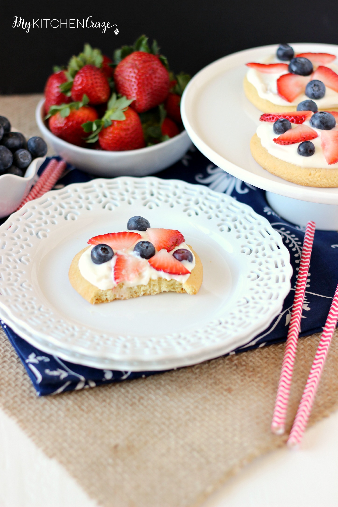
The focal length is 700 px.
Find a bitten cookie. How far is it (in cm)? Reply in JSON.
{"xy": [135, 264], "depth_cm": 45.2}
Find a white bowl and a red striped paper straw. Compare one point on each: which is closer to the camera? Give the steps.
White bowl: at (116, 158), depth: about 54.8 cm
Red striped paper straw: at (292, 335), depth: about 44.8 cm
Depths: 44.8 < 54.8
Answer: red striped paper straw
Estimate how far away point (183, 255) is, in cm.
45.7
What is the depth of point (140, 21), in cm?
66.8
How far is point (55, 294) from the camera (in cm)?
45.9
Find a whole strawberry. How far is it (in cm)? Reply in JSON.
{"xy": [117, 127], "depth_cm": 53.8}
